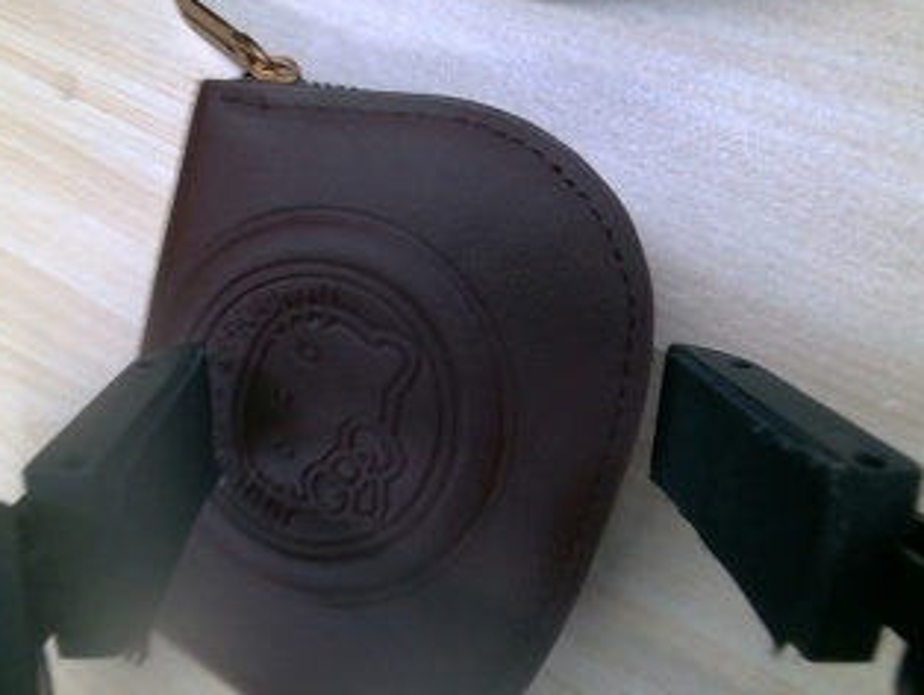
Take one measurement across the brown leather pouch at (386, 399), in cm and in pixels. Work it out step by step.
Actual span ≈ 6.8 cm
Edges: (209, 381), (637, 425)
Apparent span = sqrt((637 - 209)^2 + (425 - 381)^2) = 430 px
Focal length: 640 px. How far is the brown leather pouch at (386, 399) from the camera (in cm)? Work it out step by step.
Distance from the camera = focal length * actual span / apparent span = 640 * 6.8 / 430 = 10.1 cm
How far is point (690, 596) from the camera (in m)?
0.12
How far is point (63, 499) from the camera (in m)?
0.06
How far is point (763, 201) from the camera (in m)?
0.10
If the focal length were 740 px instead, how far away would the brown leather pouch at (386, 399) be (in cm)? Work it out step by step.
Distance from the camera = focal length * actual span / apparent span = 740 * 6.8 / 430 = 11.7 cm
